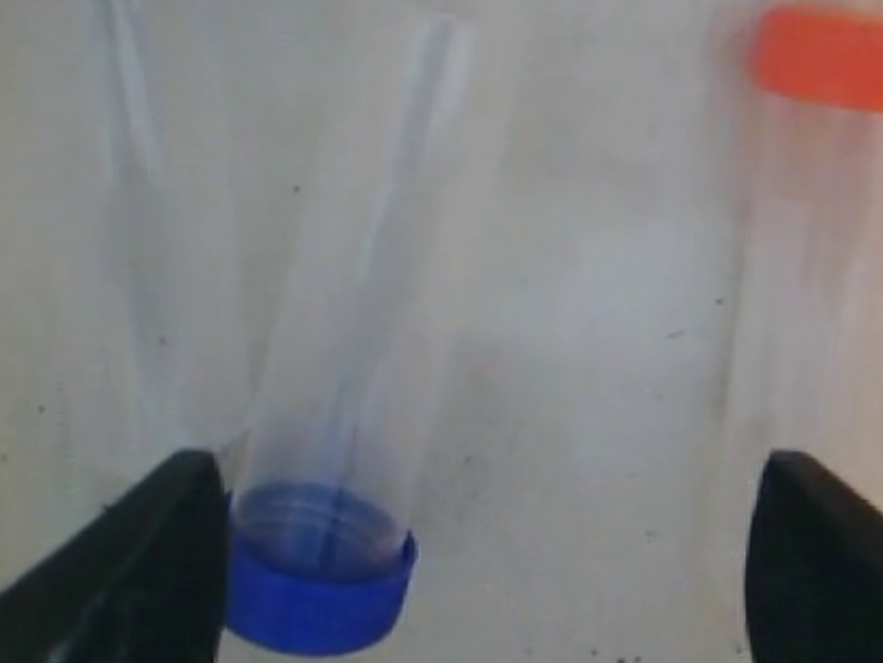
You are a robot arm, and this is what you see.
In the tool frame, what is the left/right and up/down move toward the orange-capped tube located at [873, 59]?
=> Move the gripper 0.058 m to the right and 0.041 m up.
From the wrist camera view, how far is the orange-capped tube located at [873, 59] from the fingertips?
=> About 0.094 m straight-line.
